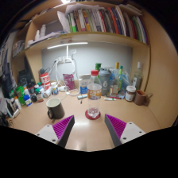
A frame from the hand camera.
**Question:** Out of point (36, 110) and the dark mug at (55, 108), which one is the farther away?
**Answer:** Point (36, 110), I'd say.

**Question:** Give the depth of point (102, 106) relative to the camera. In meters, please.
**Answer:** Roughly 0.467 meters from the viewpoint.

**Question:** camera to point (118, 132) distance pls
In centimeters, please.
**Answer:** Around 7.9 centimeters.

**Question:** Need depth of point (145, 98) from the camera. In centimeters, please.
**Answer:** Estimated at 43.9 centimeters.

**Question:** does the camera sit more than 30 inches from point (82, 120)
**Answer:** No

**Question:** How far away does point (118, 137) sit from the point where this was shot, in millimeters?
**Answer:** Maybe 63 millimeters.

